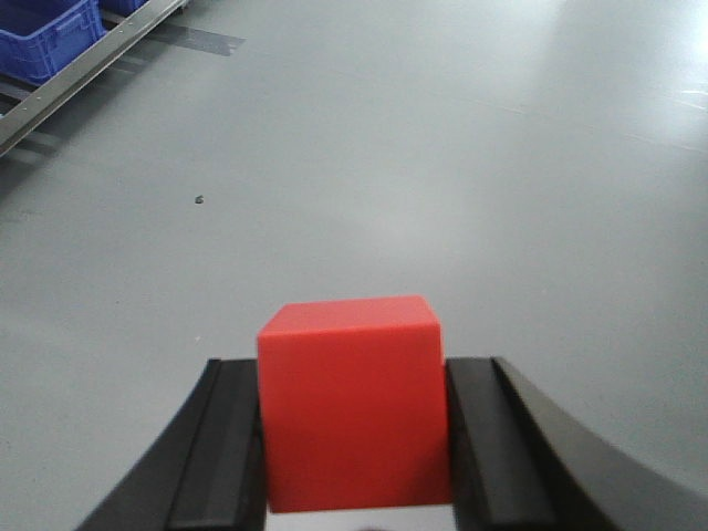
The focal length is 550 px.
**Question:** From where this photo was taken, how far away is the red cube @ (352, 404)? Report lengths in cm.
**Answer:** 9.8 cm

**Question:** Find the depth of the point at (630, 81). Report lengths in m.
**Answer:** 1.896 m

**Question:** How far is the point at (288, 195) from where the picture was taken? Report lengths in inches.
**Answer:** 63.4 in

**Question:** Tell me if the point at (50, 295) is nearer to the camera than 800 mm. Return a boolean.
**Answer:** false

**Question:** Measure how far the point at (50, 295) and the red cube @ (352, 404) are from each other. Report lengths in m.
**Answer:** 1.443 m

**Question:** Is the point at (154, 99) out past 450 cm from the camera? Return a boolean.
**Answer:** false

